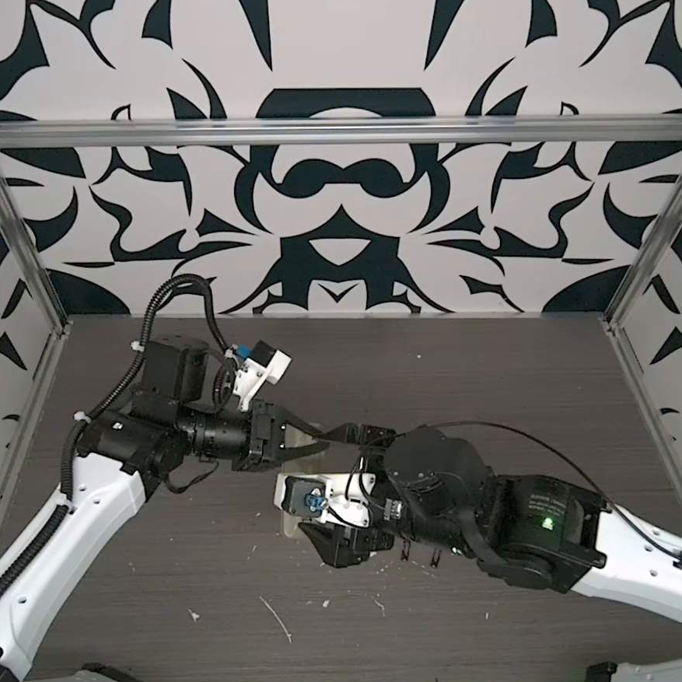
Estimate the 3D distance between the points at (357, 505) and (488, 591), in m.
0.457
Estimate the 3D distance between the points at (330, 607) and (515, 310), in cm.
75.6
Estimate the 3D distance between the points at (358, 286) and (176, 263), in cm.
37.2
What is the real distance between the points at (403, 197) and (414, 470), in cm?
74.2
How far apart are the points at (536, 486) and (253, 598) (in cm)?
53.3
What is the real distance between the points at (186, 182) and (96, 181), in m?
0.156
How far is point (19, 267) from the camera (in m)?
1.133
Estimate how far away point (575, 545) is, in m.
0.440
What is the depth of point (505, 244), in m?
1.161
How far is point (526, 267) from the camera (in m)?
1.196
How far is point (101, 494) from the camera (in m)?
0.501
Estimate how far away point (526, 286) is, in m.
1.220
